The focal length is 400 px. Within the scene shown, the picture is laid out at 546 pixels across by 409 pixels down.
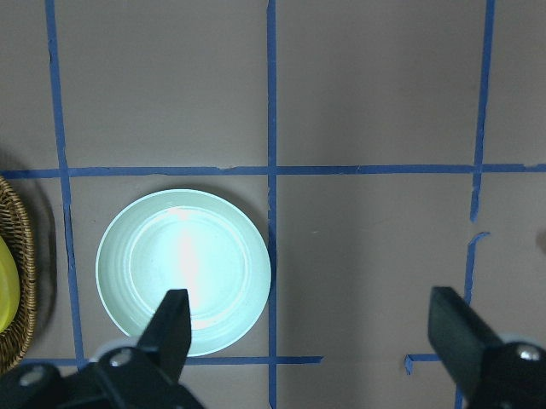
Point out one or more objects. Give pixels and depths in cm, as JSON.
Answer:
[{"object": "pale mint plate", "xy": [183, 269], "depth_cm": 47.0}]

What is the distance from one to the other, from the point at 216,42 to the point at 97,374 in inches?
16.00

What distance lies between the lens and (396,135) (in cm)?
45.6

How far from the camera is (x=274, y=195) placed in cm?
46.4

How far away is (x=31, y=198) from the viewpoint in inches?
18.11

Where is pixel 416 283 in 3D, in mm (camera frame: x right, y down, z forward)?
(166, 97, 483)

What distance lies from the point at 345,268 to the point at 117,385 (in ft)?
1.34

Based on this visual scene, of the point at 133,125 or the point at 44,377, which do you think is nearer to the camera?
the point at 44,377

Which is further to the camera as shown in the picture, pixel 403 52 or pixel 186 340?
pixel 403 52

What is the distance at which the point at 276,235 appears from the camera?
1.546ft

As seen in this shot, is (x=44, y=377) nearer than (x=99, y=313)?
Yes

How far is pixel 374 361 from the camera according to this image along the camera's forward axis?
0.50 metres

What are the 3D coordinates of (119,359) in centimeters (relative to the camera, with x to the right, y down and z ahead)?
(-4.0, 3.9, 9.8)

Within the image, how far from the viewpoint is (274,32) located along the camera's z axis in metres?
0.44

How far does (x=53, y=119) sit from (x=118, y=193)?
0.11 m

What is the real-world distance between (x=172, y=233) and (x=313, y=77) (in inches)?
9.42

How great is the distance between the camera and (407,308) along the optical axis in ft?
1.60

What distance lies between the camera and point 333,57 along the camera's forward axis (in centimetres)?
44.2
